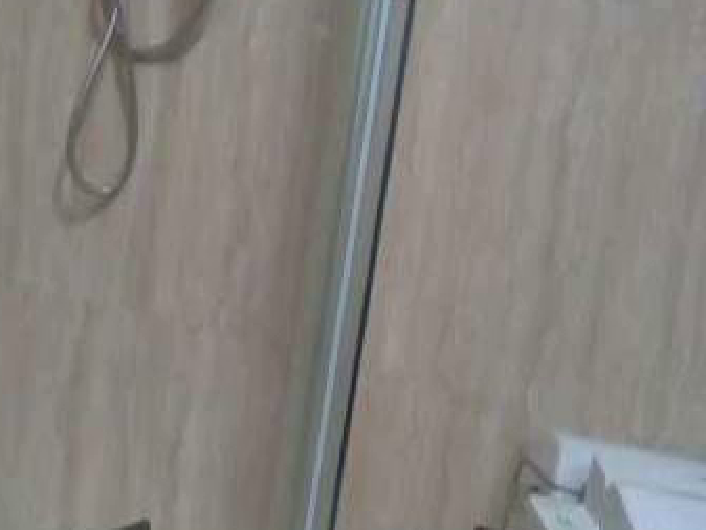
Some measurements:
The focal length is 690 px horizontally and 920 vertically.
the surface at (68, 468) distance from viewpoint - 1.25 m
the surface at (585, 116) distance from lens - 1.38 m
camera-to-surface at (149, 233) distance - 1.26 m
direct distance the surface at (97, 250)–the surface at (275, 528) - 0.52 m
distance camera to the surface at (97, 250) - 1.24 m
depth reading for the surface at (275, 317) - 1.29 m
